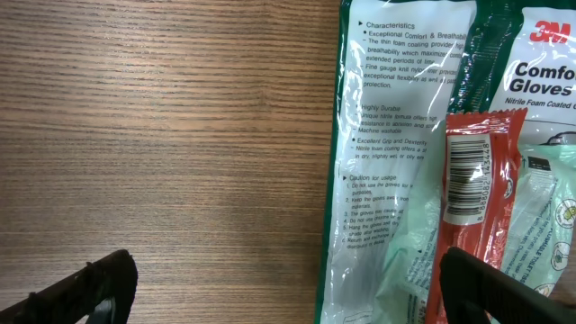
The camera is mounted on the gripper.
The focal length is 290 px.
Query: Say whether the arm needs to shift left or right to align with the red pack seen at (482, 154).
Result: Right.
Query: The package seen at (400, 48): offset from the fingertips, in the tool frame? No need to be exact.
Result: 5cm right, 6cm up, 6cm forward.
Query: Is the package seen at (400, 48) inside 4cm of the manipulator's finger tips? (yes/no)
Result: No.
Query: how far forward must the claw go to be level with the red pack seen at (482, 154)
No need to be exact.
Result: 2cm.
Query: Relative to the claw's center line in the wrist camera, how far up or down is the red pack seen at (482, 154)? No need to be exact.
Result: 3cm up.
